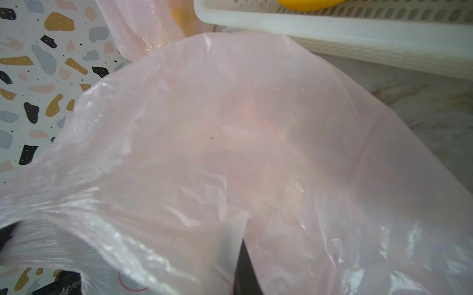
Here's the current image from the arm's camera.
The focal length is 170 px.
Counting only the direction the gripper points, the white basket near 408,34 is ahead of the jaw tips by 4.3cm.
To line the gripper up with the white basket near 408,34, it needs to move 9.3cm right.
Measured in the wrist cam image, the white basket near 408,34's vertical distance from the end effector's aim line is 9.9cm up.
